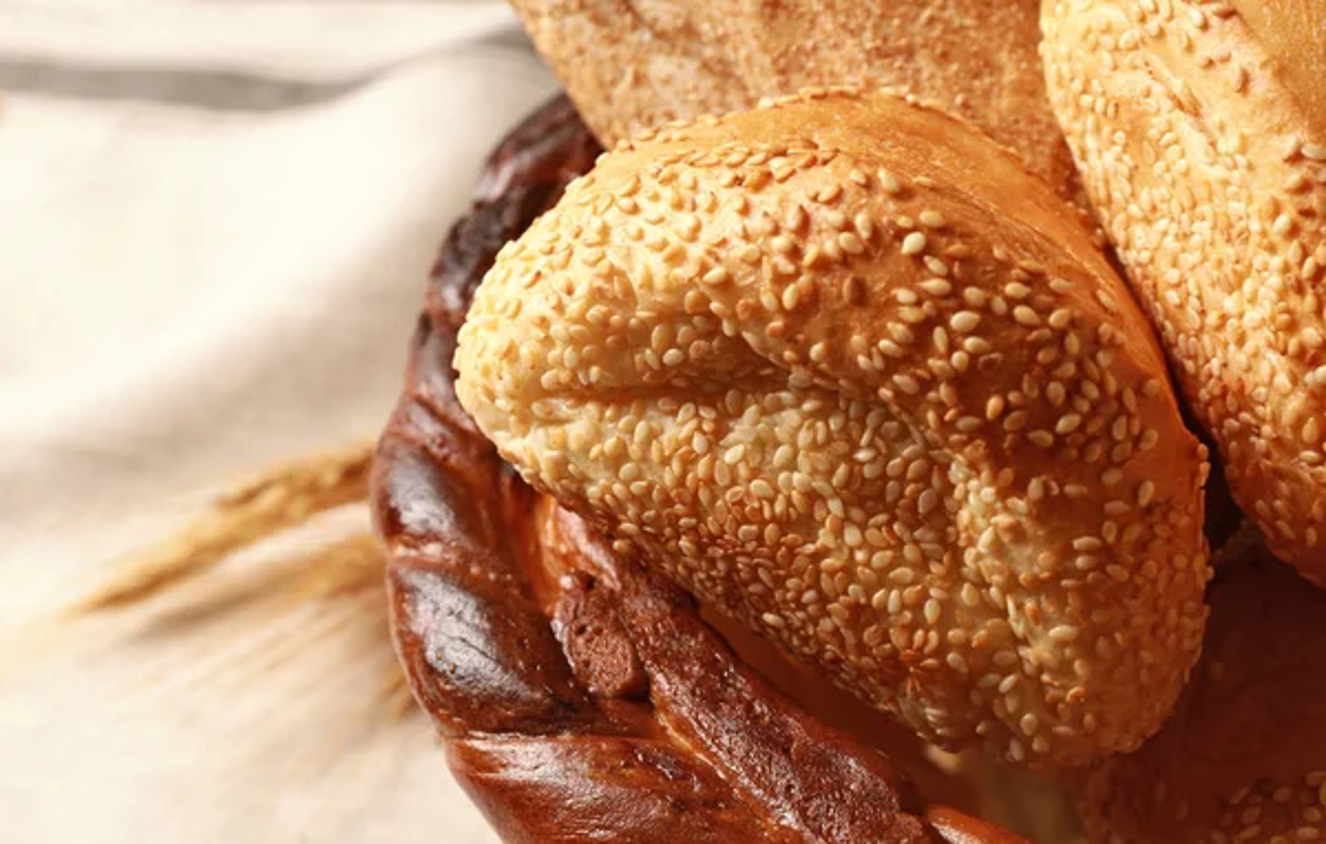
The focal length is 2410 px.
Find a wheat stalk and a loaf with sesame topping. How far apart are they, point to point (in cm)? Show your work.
Wheat stalk: pixel (239, 524), depth ≈ 41.9 cm
Loaf with sesame topping: pixel (867, 416), depth ≈ 29.4 cm
Offset across the image ≈ 10.0 cm
Depth offset = 41.9 - 29.4 = 12.5 cm
Distance = sqrt(offset across the image^2 + depth offset^2) = sqrt(10.0^2 + 12.5^2) = 16.0 cm
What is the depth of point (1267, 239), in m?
0.296
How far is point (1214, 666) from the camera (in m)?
0.316
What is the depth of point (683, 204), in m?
0.294
